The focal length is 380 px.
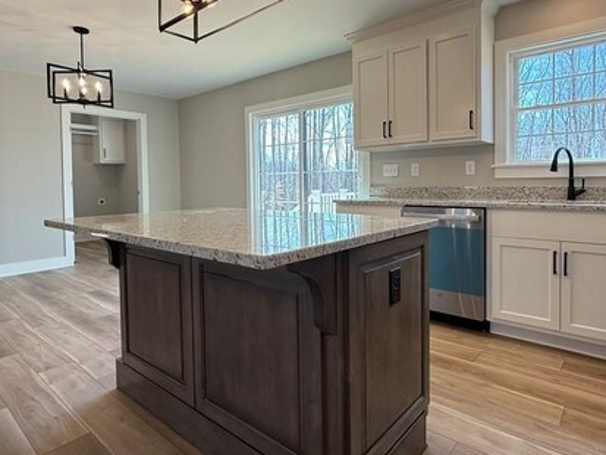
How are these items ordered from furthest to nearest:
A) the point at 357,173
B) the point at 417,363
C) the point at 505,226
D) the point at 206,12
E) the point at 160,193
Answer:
the point at 160,193 > the point at 357,173 > the point at 206,12 > the point at 505,226 > the point at 417,363

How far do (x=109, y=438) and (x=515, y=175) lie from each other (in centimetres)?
301

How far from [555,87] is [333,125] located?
2.20m

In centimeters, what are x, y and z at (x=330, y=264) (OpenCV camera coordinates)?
(9, 10, 114)

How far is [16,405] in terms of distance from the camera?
82.2 inches

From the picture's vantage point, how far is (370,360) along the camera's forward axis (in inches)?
51.0

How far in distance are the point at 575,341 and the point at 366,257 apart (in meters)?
1.98

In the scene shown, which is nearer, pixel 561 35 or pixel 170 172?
pixel 561 35

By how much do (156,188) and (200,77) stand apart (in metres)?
2.05

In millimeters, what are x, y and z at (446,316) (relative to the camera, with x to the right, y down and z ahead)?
(1119, 667, 2950)

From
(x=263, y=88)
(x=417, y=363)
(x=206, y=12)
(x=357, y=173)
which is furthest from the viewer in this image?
(x=263, y=88)

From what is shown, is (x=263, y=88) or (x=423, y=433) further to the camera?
(x=263, y=88)

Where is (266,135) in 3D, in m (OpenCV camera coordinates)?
(-0.46, -1.24, 5.07)

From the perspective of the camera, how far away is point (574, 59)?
8.48 feet

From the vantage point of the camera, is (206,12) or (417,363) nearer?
(417,363)

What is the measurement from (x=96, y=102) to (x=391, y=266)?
118 inches

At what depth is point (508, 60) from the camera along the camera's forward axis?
2.81 m

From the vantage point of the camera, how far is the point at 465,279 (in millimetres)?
2727

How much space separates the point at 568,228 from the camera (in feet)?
7.36

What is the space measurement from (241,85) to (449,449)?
479 centimetres

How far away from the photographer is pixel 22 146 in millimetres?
4854

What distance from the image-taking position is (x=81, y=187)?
750 centimetres

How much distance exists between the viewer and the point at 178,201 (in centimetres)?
650
